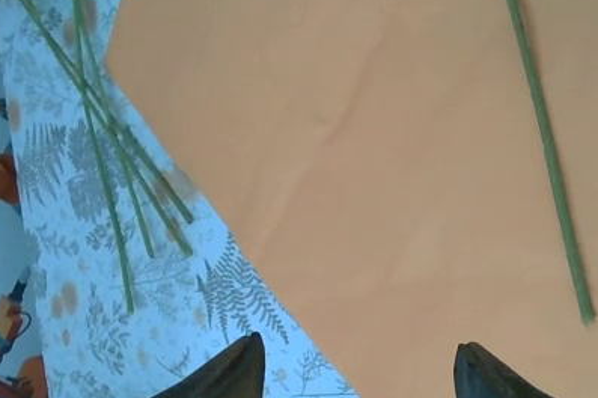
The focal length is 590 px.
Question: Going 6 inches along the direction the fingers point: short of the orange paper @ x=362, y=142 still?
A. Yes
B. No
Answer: A

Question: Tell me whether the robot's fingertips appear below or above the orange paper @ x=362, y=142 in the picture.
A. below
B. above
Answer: A

